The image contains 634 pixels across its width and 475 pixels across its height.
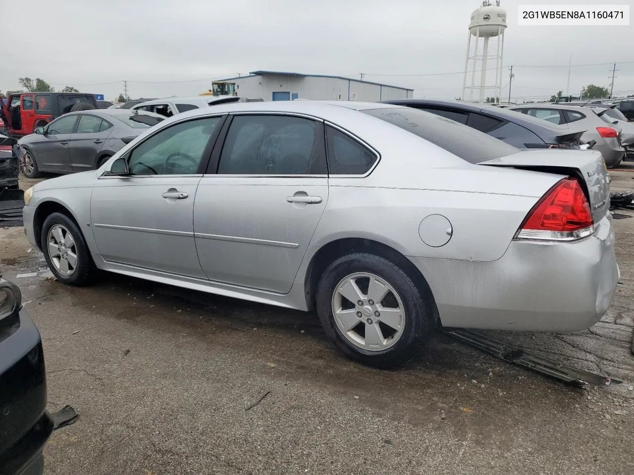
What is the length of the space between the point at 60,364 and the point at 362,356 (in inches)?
75.0

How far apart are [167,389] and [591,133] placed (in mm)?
10373

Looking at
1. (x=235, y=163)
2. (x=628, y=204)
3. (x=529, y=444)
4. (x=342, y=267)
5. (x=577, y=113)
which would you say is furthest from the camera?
(x=577, y=113)

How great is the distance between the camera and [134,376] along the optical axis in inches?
121

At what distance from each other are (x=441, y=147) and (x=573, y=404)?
1544 millimetres

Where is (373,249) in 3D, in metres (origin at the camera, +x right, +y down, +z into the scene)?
(0.32, 0.07, 2.94)

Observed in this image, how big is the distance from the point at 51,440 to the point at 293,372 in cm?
131

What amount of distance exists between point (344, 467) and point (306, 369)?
3.00 feet

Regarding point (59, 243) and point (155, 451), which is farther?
point (59, 243)

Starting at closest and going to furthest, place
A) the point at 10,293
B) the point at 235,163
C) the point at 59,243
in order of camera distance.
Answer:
1. the point at 10,293
2. the point at 235,163
3. the point at 59,243

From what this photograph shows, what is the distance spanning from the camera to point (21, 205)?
7.96m

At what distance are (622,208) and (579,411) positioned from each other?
6066 millimetres

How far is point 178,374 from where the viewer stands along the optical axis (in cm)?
309

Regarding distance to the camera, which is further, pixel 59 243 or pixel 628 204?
pixel 628 204

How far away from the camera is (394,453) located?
2336 millimetres

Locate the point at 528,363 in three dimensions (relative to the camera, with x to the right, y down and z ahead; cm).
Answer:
(125, 74, 304)

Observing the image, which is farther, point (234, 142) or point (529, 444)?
point (234, 142)

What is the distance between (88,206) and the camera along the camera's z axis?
4.32 metres

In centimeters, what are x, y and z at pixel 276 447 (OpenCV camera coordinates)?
(-19, 98, 240)

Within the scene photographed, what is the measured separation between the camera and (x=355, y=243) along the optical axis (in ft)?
9.86

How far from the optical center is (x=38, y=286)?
4777mm

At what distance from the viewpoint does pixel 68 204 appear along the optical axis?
4.45m

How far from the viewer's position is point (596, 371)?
300 centimetres
